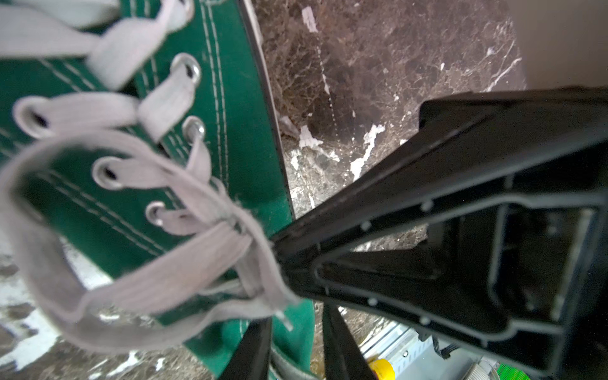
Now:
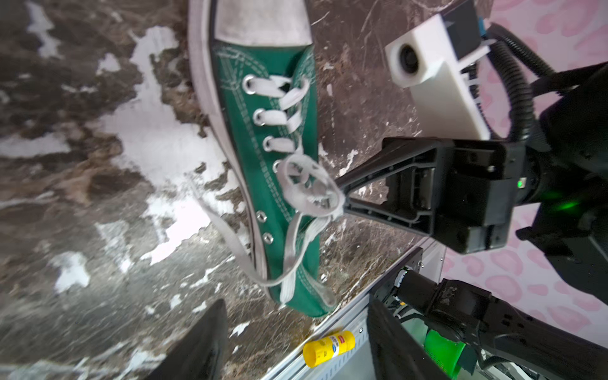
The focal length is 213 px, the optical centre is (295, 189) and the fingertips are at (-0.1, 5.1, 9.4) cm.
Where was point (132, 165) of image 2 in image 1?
out of view
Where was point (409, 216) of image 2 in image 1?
[484, 324]
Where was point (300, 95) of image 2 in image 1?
[153, 34]
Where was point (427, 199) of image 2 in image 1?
[554, 292]
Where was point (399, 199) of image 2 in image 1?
[454, 253]
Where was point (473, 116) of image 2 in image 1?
out of view
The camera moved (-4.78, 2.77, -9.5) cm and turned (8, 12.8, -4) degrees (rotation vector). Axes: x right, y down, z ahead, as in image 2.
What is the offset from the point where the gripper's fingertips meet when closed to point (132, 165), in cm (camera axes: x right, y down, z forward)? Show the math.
Match in image 1: out of view, so can't triangulate
Depth ≈ 13.1 cm
Right of the camera = (x - centre x) × depth / focal length = (132 - 295) × 13.1 / 213 = -10.0 cm
Down from the camera = (y - centre y) × depth / focal length = (165 - 189) × 13.1 / 213 = -1.5 cm
From the fingertips = (right, down, depth) - fingertips = (-10.0, -1.5, 13.1) - (-0.1, 5.1, 9.4) = (-9.9, -6.6, 3.7) cm
Is that point where the fingertips would close? no
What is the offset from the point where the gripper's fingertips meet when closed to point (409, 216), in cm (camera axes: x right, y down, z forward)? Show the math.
Match in image 1: (484, 324)
Lens distortion: small
Corrected for the turn = (484, 324) rotated by (-8, -12.8, 4) degrees = (416, 355)
Shift in y = 355 - 216 = 139 px
Pixels from centre = 355 - 189 = 166 px
Depth = (focal length × move down - pixels from centre × move ahead) / shift = (213 × 2.77 - 166 × (-9.5)) / 139 = (590.01 - (-1577)) / 139 = 2167.01 / 139 = 15.6 cm
Right of the camera ≈ 8.4 cm
Down from the camera ≈ 1.8 cm
From the fingertips = (right, down, depth) - fingertips = (8.4, 1.8, 15.6) - (-0.1, 5.1, 9.4) = (8.5, -3.3, 6.2) cm
Is that point where the fingertips would close? no
